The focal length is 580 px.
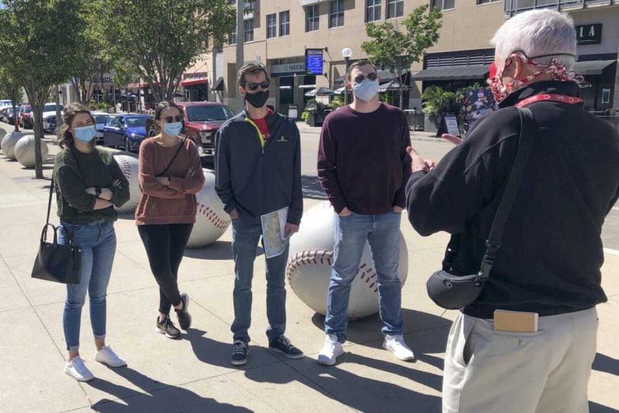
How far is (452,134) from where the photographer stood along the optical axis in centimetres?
319

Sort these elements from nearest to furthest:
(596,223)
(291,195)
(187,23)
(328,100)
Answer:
(596,223) → (291,195) → (187,23) → (328,100)

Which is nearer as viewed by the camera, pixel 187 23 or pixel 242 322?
pixel 242 322

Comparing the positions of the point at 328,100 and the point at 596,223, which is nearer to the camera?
the point at 596,223

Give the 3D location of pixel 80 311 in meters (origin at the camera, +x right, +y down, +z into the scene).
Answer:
(-1.58, 0.72, 4.00)

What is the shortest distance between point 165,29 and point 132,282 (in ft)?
27.9

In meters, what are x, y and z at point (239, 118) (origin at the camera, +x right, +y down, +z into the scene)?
(-0.51, -0.64, 4.21)

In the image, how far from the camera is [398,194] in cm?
417

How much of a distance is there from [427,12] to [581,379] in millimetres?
36066

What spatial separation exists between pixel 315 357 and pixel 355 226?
1.04 metres

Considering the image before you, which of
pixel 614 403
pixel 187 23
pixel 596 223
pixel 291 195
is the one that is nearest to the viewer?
pixel 596 223

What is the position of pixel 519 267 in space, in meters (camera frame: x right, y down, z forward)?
(0.72, 0.21, 2.00)

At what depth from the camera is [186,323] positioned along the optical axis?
4828mm

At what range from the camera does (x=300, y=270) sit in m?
4.93

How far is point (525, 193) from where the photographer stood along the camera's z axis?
196 cm

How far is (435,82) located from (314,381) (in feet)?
109

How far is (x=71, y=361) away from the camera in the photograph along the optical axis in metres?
3.99

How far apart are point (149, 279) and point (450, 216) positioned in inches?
188

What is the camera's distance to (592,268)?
205cm

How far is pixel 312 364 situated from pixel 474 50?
32.0 meters

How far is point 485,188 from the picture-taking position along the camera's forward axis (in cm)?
199

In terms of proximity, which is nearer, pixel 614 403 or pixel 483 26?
pixel 614 403

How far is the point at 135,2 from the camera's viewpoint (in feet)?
41.7
